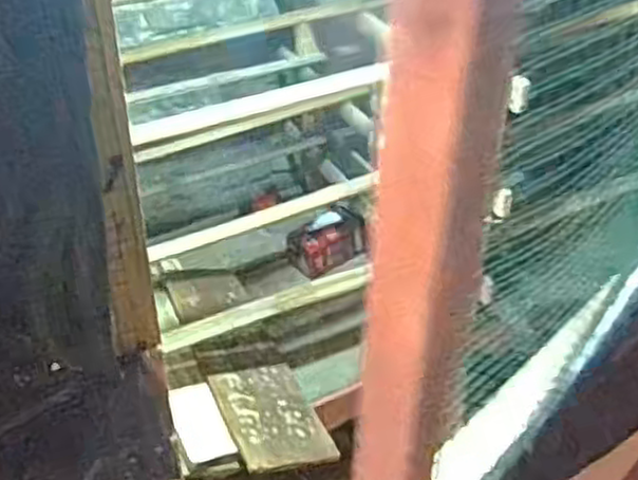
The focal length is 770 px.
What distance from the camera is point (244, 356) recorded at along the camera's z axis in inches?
53.94

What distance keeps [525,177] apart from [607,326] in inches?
25.45

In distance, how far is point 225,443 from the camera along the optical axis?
4.119 ft

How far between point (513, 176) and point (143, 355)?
720 mm

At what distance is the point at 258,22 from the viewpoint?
62.57 inches

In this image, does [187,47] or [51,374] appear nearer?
[51,374]

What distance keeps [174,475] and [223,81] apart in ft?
3.27

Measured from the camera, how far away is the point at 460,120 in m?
0.31

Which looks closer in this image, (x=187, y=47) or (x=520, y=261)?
(x=520, y=261)

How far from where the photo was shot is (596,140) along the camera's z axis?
112.2 cm

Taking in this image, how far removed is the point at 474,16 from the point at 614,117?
887 mm

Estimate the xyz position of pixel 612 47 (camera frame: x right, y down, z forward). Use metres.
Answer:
(0.397, -0.261, 1.046)

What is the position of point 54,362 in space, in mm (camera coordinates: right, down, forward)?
(-225, 104, 654)

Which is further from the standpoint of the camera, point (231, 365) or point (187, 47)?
point (187, 47)

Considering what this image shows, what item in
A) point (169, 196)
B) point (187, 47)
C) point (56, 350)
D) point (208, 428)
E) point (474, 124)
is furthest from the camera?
point (169, 196)

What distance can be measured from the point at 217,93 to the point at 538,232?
761 mm

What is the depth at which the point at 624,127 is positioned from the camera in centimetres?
108.6

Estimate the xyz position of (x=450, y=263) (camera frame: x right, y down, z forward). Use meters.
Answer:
(0.061, 0.011, 0.359)

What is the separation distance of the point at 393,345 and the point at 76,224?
25.5cm

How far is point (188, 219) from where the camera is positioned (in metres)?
1.80

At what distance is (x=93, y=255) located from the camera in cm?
56.9

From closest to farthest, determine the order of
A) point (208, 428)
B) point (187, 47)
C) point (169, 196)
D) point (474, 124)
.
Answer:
point (474, 124) → point (208, 428) → point (187, 47) → point (169, 196)

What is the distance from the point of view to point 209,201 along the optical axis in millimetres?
1797
